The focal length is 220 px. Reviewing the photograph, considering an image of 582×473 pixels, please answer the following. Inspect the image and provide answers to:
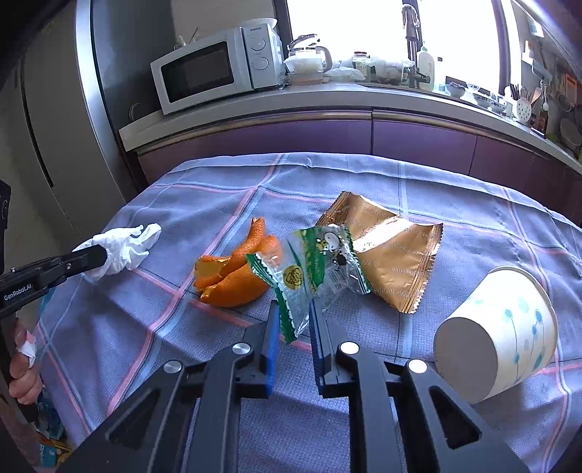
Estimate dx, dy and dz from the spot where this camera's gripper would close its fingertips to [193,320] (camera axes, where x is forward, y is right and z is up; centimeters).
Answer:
(1.9, -7.4, -1.4)

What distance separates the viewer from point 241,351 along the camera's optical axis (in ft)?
0.25

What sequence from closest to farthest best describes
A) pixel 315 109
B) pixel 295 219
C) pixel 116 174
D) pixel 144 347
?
pixel 144 347 → pixel 295 219 → pixel 315 109 → pixel 116 174

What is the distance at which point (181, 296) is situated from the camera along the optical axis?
164mm

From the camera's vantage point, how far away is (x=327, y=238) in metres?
0.13

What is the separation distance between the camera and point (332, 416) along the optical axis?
0.10 metres

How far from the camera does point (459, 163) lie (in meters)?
0.48

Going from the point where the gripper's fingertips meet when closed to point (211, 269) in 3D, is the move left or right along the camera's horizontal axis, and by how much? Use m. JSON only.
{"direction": "left", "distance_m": 0.063}

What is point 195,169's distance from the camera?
0.33 m

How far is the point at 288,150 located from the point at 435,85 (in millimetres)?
889

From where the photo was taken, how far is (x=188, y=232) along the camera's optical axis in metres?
0.22

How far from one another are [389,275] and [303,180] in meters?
0.17

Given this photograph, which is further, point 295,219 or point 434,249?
point 295,219

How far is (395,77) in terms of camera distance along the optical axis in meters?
0.68

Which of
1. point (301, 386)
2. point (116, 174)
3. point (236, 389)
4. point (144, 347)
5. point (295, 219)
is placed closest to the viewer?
point (236, 389)

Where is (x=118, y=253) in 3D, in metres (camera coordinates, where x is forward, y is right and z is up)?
(0.160, -0.160, -0.002)

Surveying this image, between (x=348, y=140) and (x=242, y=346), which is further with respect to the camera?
(x=348, y=140)

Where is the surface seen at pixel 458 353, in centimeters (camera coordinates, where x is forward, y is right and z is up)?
(8.3, 8.6, -5.3)

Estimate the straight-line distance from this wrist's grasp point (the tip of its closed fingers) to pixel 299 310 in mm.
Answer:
12

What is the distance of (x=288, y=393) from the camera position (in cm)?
10.8

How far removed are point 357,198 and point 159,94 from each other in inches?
34.25

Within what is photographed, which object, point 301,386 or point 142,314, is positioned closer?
point 301,386

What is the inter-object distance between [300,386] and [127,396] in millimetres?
128

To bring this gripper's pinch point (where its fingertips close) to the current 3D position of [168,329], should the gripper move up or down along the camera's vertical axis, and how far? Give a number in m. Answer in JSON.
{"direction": "down", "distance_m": 0.022}

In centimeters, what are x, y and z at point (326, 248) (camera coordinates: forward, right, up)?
(12.7, 1.9, 0.2)

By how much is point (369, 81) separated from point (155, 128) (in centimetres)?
90.8

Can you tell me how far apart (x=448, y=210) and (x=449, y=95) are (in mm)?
1081
